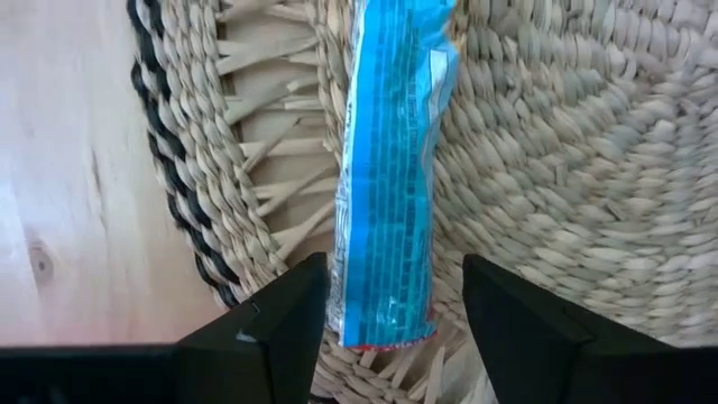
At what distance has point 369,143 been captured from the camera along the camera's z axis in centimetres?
10.2

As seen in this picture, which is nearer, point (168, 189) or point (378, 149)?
point (378, 149)

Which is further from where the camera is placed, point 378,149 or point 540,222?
point 540,222

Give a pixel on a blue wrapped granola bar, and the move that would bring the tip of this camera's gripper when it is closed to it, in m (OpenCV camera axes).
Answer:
(386, 192), offset (-0.003, -0.023, -0.007)

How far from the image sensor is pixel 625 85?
0.399ft

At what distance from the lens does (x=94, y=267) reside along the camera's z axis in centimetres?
13.4

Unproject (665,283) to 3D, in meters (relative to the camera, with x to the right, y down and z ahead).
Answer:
(0.109, 0.028, 0.129)

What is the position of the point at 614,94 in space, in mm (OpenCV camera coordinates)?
(86, -38, 122)

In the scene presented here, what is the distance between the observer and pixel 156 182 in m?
0.13

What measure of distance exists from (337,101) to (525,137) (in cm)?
6.5

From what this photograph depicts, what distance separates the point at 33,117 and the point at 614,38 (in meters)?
0.20

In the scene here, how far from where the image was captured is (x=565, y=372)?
0.195ft

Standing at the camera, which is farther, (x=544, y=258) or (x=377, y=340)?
(x=544, y=258)

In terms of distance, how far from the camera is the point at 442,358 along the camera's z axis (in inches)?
5.13

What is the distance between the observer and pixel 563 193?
12.6cm

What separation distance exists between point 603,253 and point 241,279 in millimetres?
129

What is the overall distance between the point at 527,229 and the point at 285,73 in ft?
0.33

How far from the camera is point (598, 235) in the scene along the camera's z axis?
0.13m
